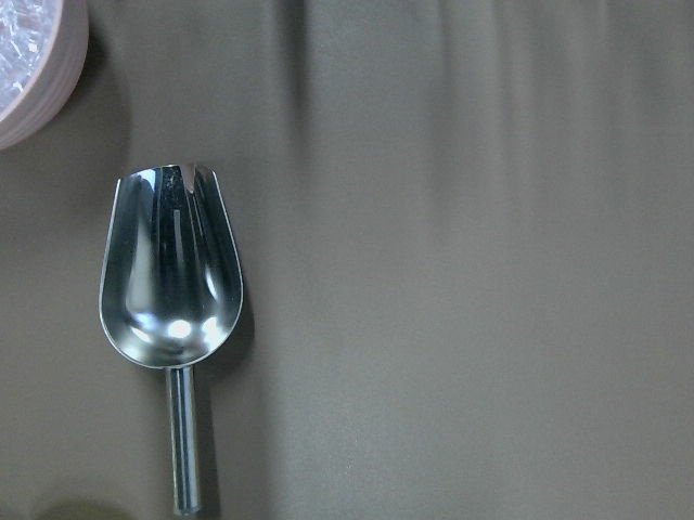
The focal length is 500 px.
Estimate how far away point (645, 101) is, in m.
0.387
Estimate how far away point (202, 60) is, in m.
0.380
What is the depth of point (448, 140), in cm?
38.4
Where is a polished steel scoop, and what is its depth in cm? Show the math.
Location: (171, 287)
Endpoints: (110, 339), (225, 339)
Apparent size = 225 − 110 = 115 px
Physical size ≈ 7.7 cm
Depth = focal length × physical size / apparent size = 500 × 7.7 / 115 = 33.5 cm
